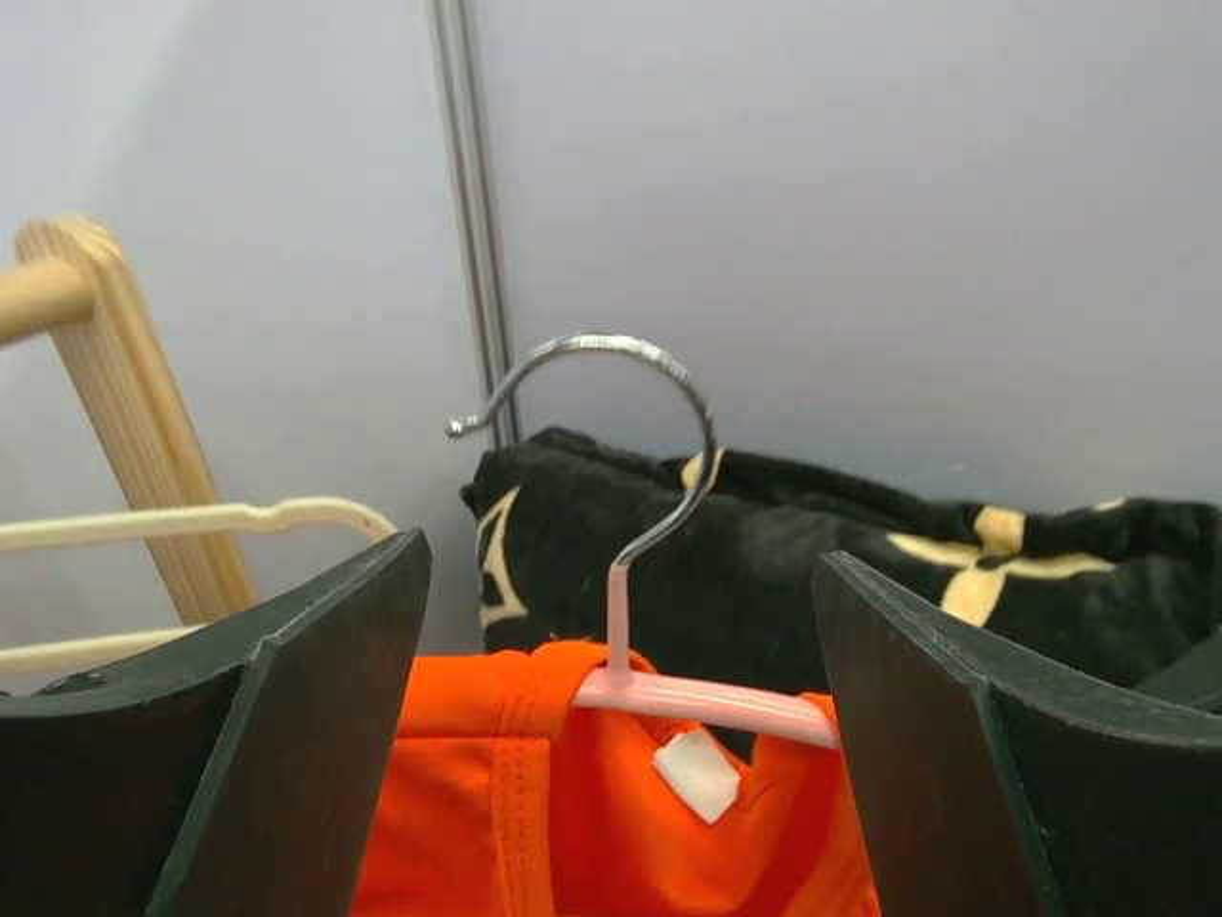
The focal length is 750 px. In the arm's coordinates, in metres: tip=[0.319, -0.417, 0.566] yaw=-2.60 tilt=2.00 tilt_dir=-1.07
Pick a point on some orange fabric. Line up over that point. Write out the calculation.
Orange fabric: pixel (524, 807)
Where the gripper would land: (644, 900)
Gap right in the image ≈ -0.028 m
Gap up in the image ≈ 0.000 m
Image right, in the arm's axes = (cos(yaw), sin(yaw)) = (cos(-2.60), sin(-2.60)) = (-0.857, -0.516)
Image up, in the arm's axes = (-sin(yaw), cos(yaw)) = (0.516, -0.857)
Move = gap right × image right + gap up × image up = -0.028 × (-0.857, -0.516) + 0.000 × (0.516, -0.857) = (0.024, 0.014) m
New position = tip + move = (0.319, -0.417) + (0.024, 0.014) = (0.343, -0.403) m
Distance to move = √(0.024² + 0.014²) = 0.028 m
Lined up before moving (within 0.02 m)? 0.028 ≥ 0.02, so no
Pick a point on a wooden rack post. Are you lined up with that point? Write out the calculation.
Wooden rack post: pixel (73, 295)
Where the gripper would land: (644, 900)
Gap right in the image ≈ -0.233 m
Gap up in the image ≈ 0.181 m
Image right, in the arm's axes = (cos(yaw), sin(yaw)) = (cos(-2.60), sin(-2.60)) = (-0.857, -0.516)
Image up, in the arm's axes = (-sin(yaw), cos(yaw)) = (0.516, -0.857)
Move = gap right × image right + gap up × image up = -0.233 × (-0.857, -0.516) + 0.181 × (0.516, -0.857) = (0.293, -0.035) m
New position = tip + move = (0.319, -0.417) + (0.293, -0.035) = (0.612, -0.452) m
Distance to move = √(0.293² + (-0.035)²) = 0.295 m
Lined up (within 0.02 m)? 0.295 ≥ 0.02, so no
